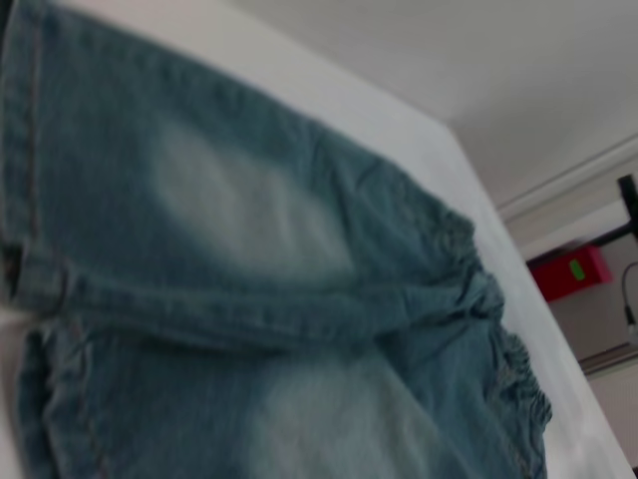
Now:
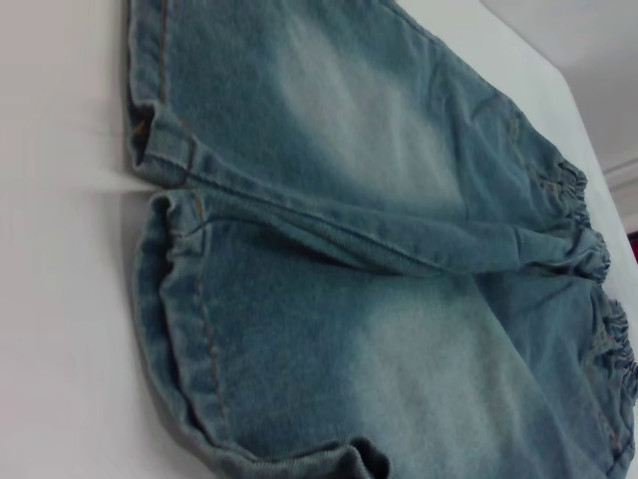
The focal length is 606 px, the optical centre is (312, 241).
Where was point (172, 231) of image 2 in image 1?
[49, 360]
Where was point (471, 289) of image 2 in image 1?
[368, 349]
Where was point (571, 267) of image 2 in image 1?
[467, 311]
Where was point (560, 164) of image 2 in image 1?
[448, 215]
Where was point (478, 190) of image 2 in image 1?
[368, 253]
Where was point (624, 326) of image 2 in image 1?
[525, 358]
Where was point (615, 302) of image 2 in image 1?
[514, 336]
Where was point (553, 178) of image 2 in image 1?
[443, 228]
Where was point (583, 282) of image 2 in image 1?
[479, 324]
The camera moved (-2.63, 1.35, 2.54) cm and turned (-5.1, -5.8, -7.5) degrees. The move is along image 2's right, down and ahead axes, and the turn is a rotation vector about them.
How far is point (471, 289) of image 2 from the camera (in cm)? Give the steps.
Same point in image 1: (368, 349)
Lens distortion: small
Without the rotation = (368, 349) rotated by (5.1, 5.8, 7.5) degrees = (418, 306)
Shift in x = 418 - 471 = -53 px
Pixels from centre = 418 - 312 = 106 px
Depth = (focal length * move right - pixels from centre * move ahead) / shift = (606 * (-2.63) - 106 * 2.54) / (-53) = (-1593.78 - 269.24) / (-53) = -1863.02 / (-53) = 35.2 cm
